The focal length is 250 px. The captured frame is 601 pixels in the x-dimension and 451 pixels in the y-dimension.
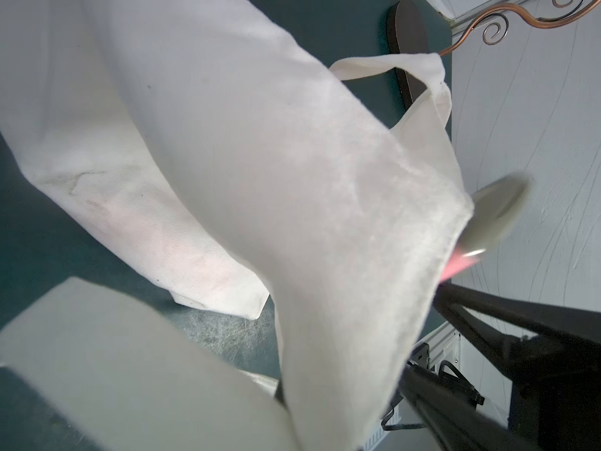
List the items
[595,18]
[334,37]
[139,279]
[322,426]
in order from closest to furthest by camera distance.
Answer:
[322,426]
[139,279]
[334,37]
[595,18]

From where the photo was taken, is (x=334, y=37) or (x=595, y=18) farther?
(x=595, y=18)

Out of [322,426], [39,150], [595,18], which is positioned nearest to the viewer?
[322,426]

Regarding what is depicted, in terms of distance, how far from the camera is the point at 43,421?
0.20 metres

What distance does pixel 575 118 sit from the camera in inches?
19.65

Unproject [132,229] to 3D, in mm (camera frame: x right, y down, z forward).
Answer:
(-142, 3, 217)

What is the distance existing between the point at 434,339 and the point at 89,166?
0.70 meters

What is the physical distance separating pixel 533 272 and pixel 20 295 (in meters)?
0.85

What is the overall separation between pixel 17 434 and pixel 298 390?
0.867 ft

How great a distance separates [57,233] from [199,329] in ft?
0.47

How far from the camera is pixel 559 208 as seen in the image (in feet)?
1.73

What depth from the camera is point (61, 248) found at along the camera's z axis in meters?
0.20

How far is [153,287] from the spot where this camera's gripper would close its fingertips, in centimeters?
19.7

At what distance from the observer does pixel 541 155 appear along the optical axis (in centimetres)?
54.2

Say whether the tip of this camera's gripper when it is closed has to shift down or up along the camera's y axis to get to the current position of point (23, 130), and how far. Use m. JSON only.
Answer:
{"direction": "up", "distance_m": 0.111}

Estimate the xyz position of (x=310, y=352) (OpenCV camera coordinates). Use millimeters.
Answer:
(3, 35, 75)

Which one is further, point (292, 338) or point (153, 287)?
point (153, 287)

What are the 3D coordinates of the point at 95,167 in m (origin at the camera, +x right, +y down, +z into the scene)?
(-0.160, -0.042, 0.200)

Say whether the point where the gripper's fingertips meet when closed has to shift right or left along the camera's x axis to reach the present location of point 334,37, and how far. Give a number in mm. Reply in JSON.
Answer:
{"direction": "right", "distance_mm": 47}

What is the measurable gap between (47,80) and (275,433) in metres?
0.26

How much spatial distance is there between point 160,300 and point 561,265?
764 millimetres

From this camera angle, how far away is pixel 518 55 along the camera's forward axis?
0.55 metres

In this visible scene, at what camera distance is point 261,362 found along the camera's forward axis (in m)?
0.32

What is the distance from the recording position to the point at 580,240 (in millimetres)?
511

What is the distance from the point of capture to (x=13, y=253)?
186mm

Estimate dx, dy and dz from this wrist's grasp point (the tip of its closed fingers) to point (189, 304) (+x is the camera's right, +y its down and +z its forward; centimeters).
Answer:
(-11.2, 2.5, 15.9)

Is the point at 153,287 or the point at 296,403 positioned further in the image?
the point at 153,287
